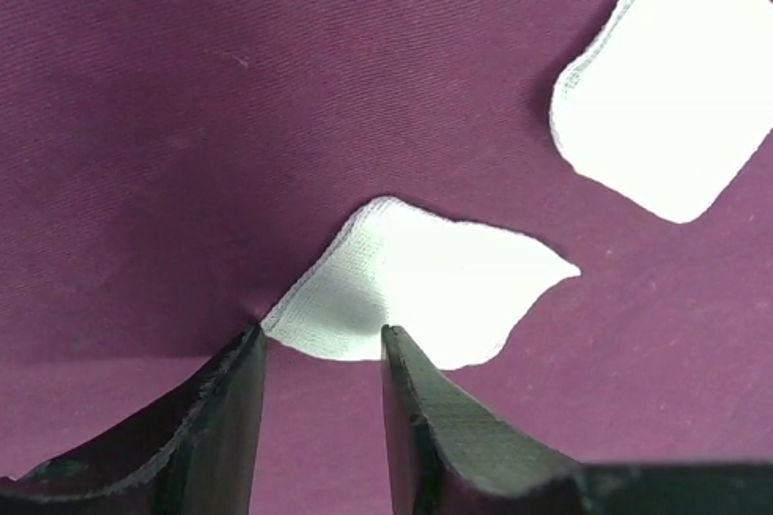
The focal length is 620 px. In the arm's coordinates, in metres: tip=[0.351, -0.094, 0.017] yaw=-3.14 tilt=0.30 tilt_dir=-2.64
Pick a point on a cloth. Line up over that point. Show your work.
Cloth: at (696, 68)
Spot straight below the gripper: (322, 326)
Offset right in the image ≈ 0.083 m
Offset up in the image ≈ 0.058 m
Image right, in the arm's axes = (cos(yaw), sin(yaw)) = (cos(-3.14), sin(-3.14)) = (-1.000, -0.002)
Image up, in the arm's axes = (-sin(yaw), cos(yaw)) = (0.002, -1.000)
Move = offset right · image right + offset up · image up = 0.083 · (-1.000, -0.002) + 0.058 · (0.002, -1.000) = (-0.083, -0.058) m
Target = tip + move = (0.351, -0.094) + (-0.083, -0.058) = (0.268, -0.152) m
Distance to move = √((-0.083)² + (-0.058)²) = 0.101 m
Lined up already (within 0.02 m)? 0.101 ≥ 0.02, so no
